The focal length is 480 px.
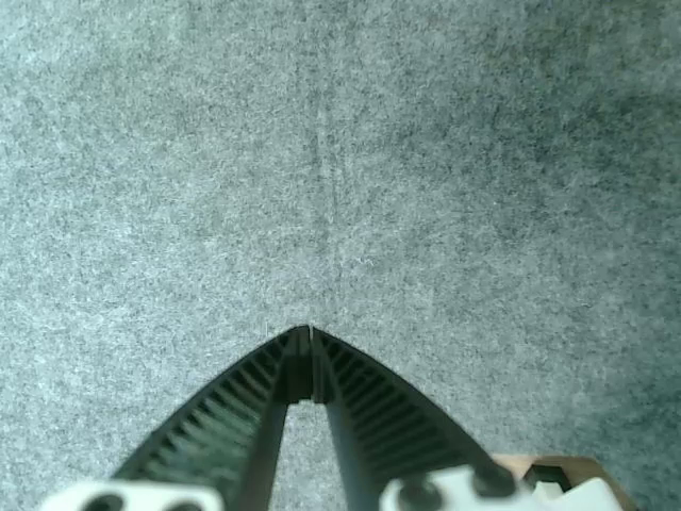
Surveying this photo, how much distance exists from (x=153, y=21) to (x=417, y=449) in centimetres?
18.3

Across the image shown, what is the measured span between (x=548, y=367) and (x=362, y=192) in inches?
3.92

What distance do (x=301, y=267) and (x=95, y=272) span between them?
0.302 feet

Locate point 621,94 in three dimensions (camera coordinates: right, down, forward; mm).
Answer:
(104, -56, 174)

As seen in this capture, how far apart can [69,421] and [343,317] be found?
0.449 ft

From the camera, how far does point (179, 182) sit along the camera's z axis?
0.20 m

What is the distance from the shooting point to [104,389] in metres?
0.22

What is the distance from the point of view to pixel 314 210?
18.9 centimetres

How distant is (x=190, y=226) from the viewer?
20.1 centimetres

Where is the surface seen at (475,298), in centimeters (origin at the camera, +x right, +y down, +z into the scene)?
(5.6, 1.8, 19.0)

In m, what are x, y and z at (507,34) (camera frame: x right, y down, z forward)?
(0.064, -0.079, 0.176)

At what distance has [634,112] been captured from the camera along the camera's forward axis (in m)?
0.17

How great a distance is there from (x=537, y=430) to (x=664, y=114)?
0.417 ft

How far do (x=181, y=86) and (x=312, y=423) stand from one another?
0.14 meters

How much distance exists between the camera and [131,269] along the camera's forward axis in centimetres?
20.8

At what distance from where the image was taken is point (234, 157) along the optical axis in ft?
0.63

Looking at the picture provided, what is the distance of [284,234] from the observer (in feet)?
0.63

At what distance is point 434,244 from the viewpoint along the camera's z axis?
0.19 meters
